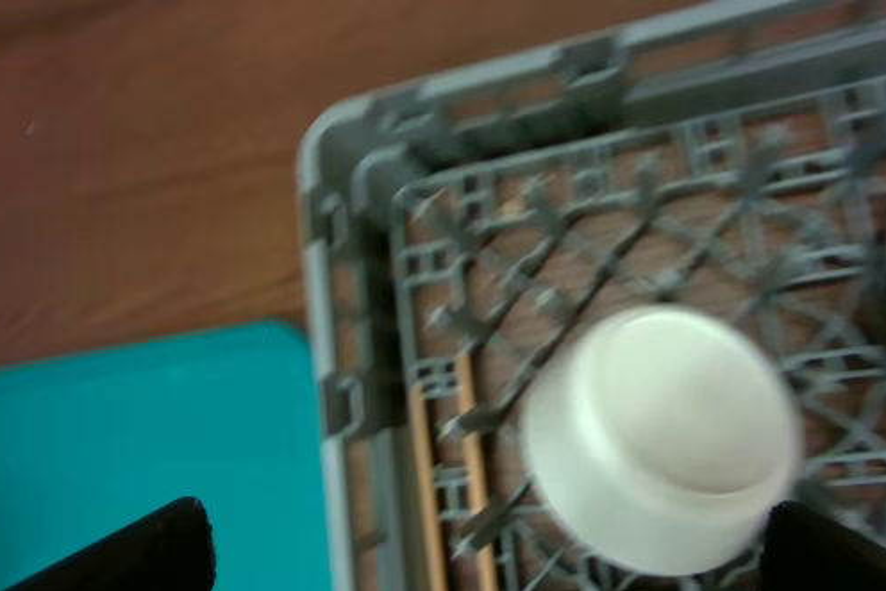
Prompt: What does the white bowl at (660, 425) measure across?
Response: 11.3 cm.

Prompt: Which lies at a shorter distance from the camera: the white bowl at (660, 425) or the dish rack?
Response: The white bowl.

